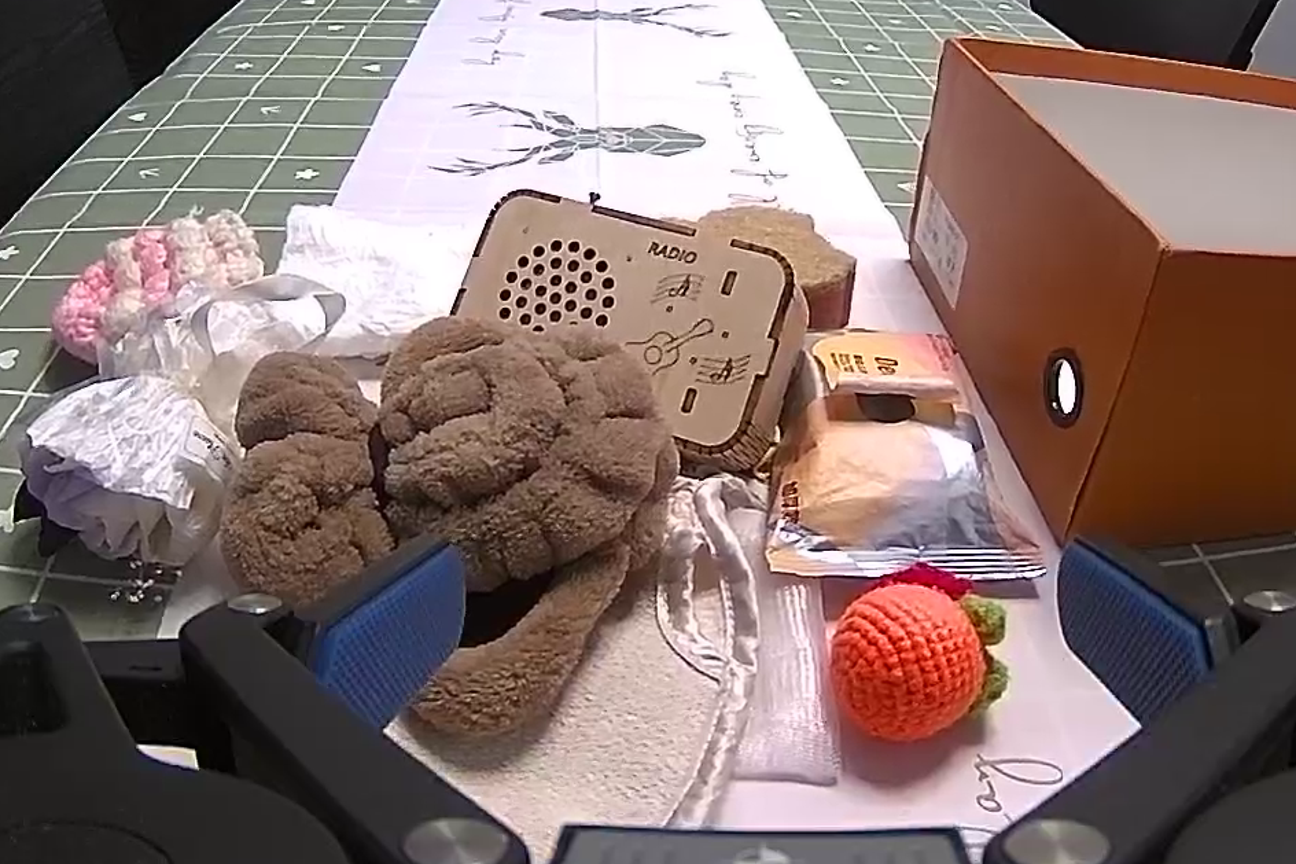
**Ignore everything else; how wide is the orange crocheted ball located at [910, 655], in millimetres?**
41mm.

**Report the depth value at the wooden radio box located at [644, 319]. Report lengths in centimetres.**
33.8cm.

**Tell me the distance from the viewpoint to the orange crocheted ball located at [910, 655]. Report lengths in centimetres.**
24.5cm.

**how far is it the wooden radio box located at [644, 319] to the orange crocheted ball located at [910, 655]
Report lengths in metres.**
0.146m.

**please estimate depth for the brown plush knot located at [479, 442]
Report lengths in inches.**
9.8in.

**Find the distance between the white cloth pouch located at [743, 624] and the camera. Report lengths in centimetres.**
27.6cm.

